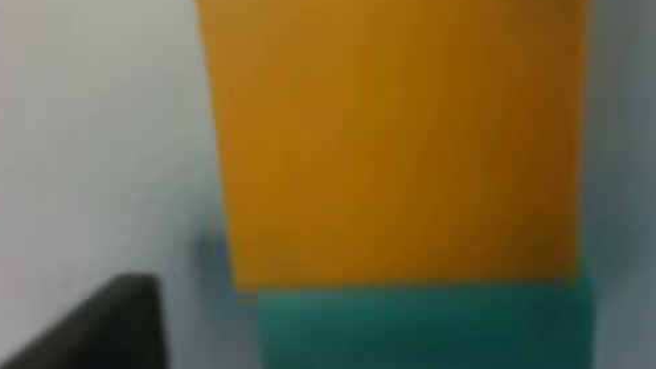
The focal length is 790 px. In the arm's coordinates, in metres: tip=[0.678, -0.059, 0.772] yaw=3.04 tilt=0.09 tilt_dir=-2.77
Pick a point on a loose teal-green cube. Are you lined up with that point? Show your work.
Loose teal-green cube: pixel (425, 353)
Spot straight below the gripper: (413, 318)
Offset right in the image: about -0.001 m
Offset up in the image: about 0.007 m (measured in the arm's xy plane; from this camera angle, the point appears below the landing spot)
Image right, in the arm's axes = (cos(yaw), sin(yaw)) = (cos(3.04), sin(3.04)) = (-0.995, 0.101)
Image up, in the arm's axes = (-sin(yaw), cos(yaw)) = (-0.101, -0.995)
Move = offset right * image right + offset up * image up = -0.001 * (-0.995, 0.101) + 0.007 * (-0.101, -0.995) = (0.000, -0.007) m
Target = tip + move = (0.678, -0.059) + (0.000, -0.007) = (0.678, -0.066) m
Length of the move = sqrt(0.000^2 + (-0.007)^2) = 0.007 m
Lined up (within 0.02 m)? 0.007 < 0.02, so yes
